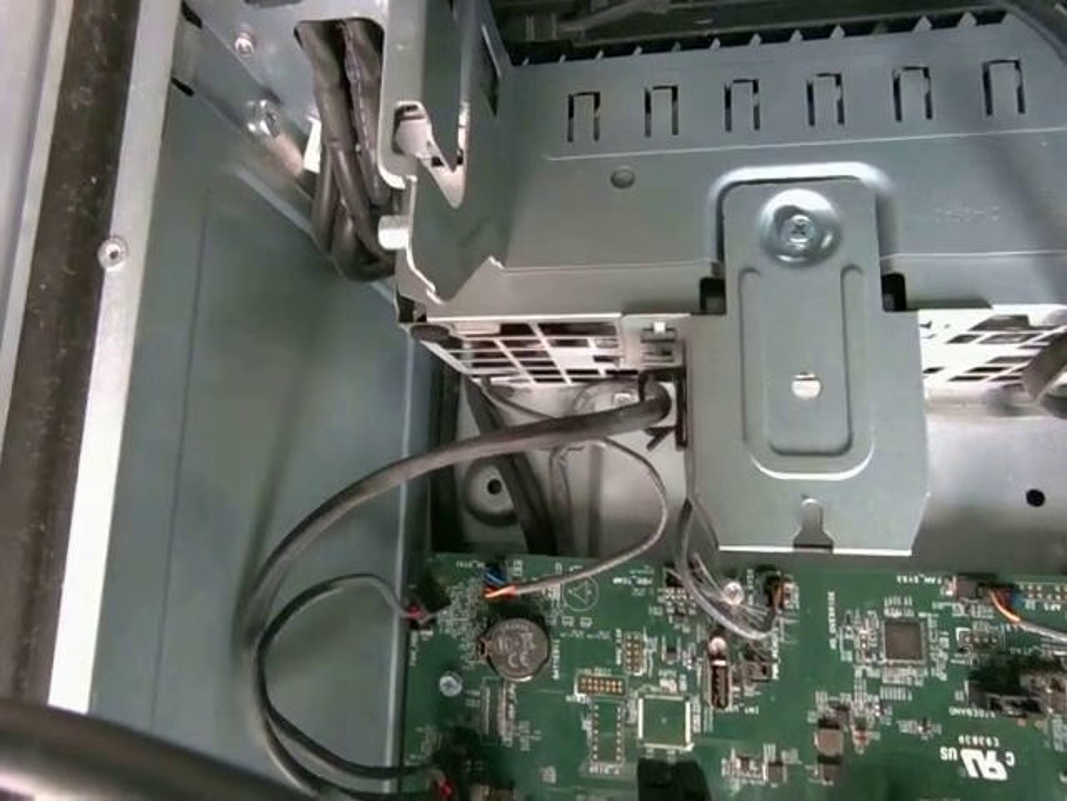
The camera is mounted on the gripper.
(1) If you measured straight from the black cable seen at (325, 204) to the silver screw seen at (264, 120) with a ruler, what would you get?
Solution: 0.021 m.
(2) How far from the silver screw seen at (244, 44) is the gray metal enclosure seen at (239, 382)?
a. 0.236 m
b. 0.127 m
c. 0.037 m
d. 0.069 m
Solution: d
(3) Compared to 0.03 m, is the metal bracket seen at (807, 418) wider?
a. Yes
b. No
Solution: a
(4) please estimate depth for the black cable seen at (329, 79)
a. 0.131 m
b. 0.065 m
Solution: a
